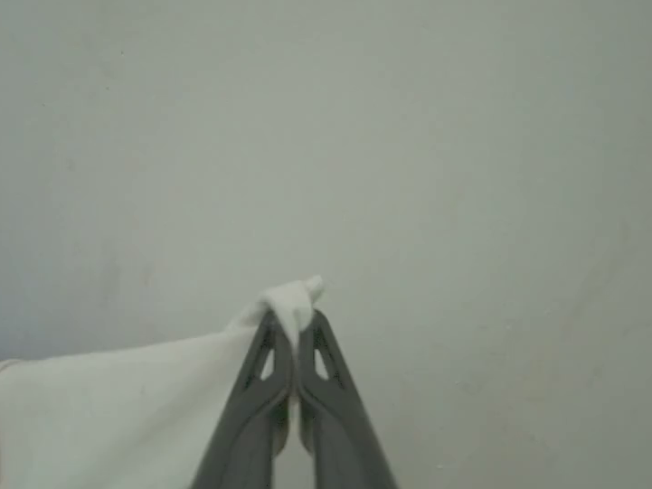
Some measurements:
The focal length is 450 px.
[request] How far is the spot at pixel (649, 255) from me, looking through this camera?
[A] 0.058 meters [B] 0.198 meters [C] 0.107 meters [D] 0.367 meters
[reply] [B]
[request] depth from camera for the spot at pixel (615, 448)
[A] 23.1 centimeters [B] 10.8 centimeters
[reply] [A]
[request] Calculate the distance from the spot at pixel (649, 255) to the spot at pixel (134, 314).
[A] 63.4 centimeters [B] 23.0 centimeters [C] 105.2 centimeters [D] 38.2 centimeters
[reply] [B]
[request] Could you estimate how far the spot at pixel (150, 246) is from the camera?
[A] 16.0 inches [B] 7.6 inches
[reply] [B]
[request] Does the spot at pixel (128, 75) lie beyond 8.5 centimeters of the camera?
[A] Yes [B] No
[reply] [A]
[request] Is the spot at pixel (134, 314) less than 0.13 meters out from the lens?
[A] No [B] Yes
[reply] [A]
